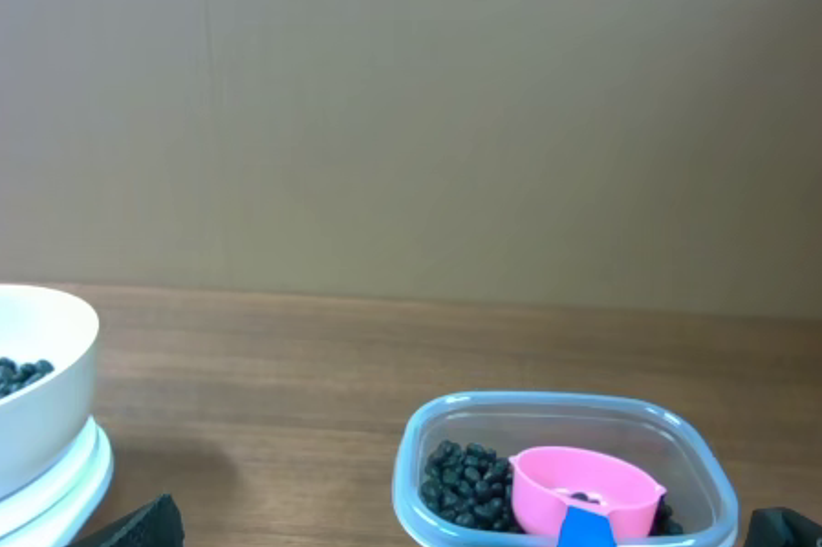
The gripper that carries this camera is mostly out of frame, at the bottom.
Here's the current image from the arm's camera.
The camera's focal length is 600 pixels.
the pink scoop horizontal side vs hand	Right
